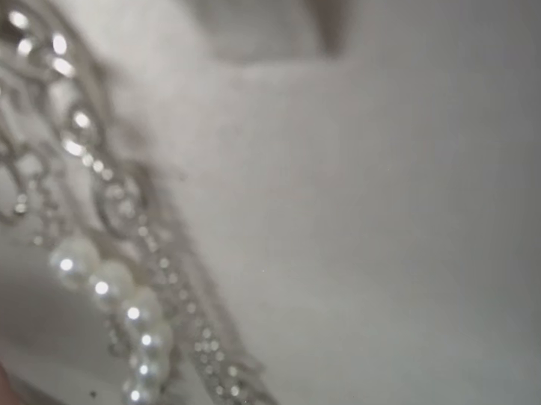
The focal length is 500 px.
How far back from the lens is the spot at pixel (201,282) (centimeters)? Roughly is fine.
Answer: 8cm
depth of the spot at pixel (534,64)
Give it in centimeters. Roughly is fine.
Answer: 4cm
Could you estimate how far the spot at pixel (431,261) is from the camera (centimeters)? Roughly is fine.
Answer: 6cm
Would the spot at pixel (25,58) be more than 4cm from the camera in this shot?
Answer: yes
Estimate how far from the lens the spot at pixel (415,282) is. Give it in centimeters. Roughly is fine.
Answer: 6cm
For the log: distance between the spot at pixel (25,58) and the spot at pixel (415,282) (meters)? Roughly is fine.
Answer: 0.05m
